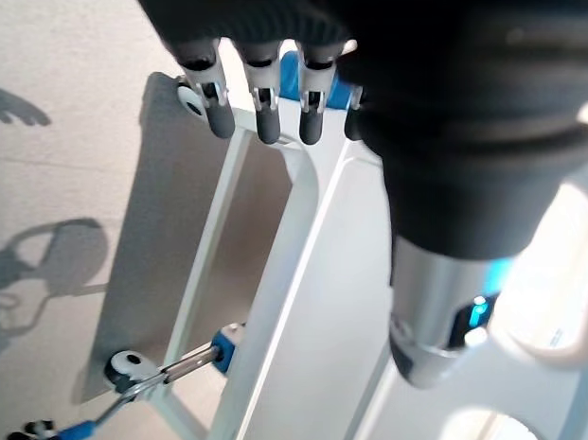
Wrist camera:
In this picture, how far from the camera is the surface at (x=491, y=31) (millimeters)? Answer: ~45mm
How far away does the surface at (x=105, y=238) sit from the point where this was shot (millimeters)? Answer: ~656mm
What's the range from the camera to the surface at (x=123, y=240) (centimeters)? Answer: ~68.8cm
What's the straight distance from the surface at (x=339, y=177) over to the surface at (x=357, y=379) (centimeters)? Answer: ~21.8cm
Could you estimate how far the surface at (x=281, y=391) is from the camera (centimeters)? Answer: ~34.3cm
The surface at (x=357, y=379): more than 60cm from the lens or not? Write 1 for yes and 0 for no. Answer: 0
